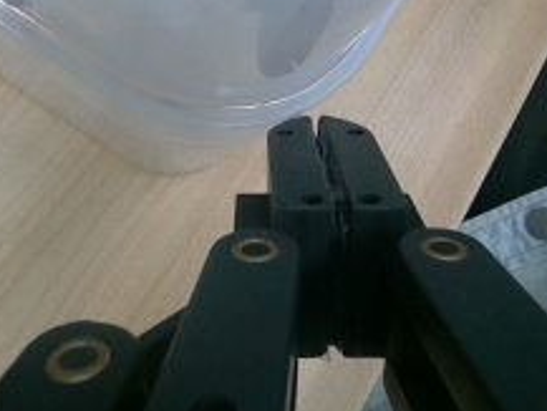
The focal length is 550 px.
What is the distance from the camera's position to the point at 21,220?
19.2 centimetres

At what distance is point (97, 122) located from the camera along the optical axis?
0.650ft

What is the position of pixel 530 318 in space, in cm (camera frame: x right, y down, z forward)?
(2.9, 1.3, 6.3)

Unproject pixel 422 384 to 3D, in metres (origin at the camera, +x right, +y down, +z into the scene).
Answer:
(0.021, 0.025, 0.077)

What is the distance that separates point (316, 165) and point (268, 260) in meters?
0.029

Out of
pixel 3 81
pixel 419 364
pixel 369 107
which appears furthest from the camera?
pixel 369 107

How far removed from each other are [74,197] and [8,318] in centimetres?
4.7

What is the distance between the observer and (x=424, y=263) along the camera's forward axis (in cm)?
7.5

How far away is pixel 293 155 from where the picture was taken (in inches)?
4.18

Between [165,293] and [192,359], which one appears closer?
[192,359]

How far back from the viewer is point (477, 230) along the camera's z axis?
0.890 ft

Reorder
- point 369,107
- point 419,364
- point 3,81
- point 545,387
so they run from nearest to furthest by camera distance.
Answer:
point 545,387, point 419,364, point 3,81, point 369,107

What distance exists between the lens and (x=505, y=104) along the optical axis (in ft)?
0.803

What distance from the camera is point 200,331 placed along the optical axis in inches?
2.49

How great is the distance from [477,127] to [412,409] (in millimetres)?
189

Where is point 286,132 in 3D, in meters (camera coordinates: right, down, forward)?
(0.003, -0.017, 0.126)

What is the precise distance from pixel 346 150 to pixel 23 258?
0.444 ft

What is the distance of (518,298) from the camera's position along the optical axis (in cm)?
6.7

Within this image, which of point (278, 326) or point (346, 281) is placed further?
point (346, 281)

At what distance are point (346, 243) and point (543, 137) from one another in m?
0.226

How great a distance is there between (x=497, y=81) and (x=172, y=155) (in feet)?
0.492

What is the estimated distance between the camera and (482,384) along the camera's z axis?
5.5 centimetres

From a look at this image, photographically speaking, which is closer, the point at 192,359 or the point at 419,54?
the point at 192,359
